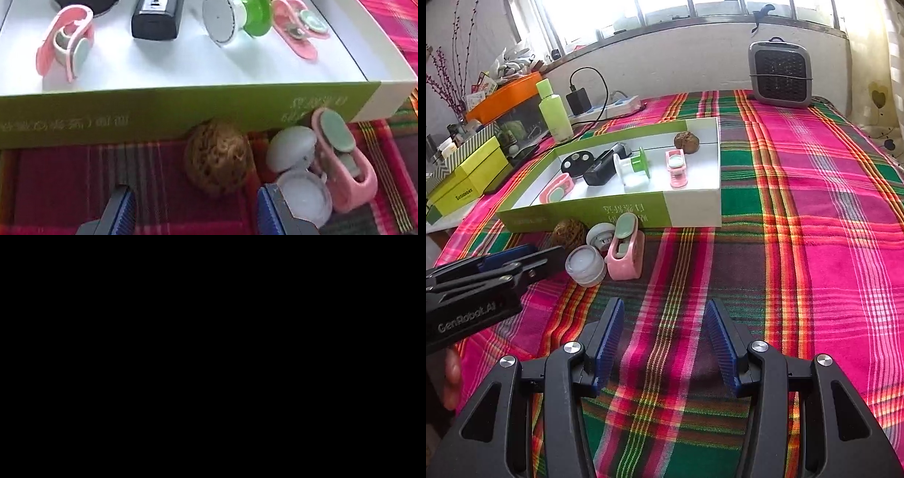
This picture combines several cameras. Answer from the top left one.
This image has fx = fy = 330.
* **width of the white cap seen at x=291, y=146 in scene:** 2.2 centimeters
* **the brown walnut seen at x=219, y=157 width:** 2.8 centimeters
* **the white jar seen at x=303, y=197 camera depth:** 12.5 centimeters
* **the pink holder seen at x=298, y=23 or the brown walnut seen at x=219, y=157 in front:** The brown walnut
